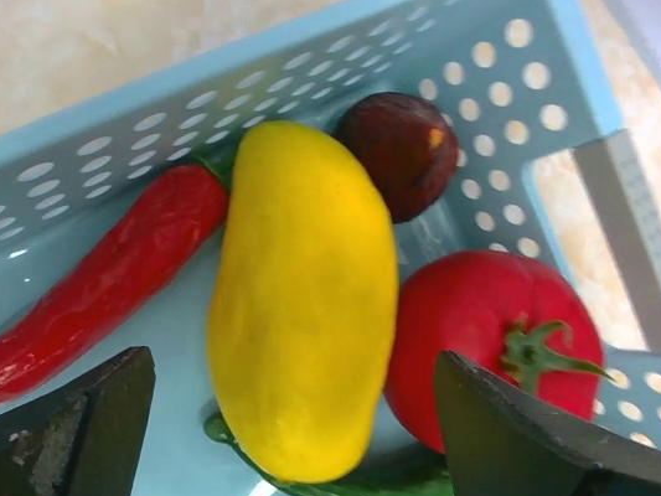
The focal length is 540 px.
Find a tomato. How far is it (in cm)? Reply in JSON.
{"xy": [490, 306], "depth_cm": 17.6}
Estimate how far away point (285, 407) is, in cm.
16.4
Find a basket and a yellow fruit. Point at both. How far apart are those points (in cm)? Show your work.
Basket: pixel (486, 56), depth ≈ 18.7 cm
Yellow fruit: pixel (304, 301), depth ≈ 16.2 cm
Gap in the image plane ≈ 10.8 cm
Depth gap = 18.7 - 16.2 = 2.5 cm
Distance = √(gap in the image plane² + depth gap²) = √(10.8² + 2.5²) = 11.1 cm
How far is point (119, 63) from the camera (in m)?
0.199
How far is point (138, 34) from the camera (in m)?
0.201
